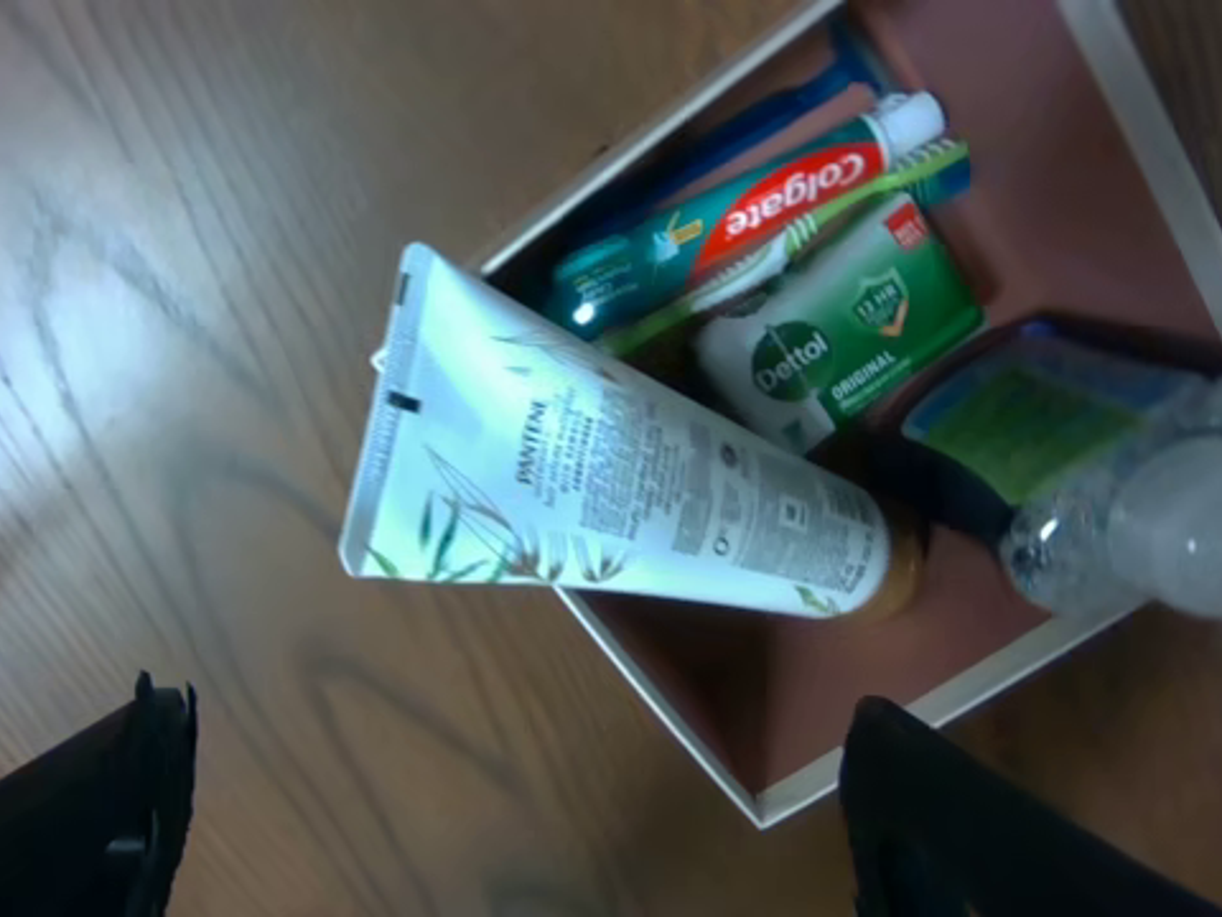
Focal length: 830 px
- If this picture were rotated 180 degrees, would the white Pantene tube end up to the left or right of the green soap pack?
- right
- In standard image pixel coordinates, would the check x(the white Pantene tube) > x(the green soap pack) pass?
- no
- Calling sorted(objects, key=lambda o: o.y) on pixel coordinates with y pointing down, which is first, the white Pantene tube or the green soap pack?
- the green soap pack
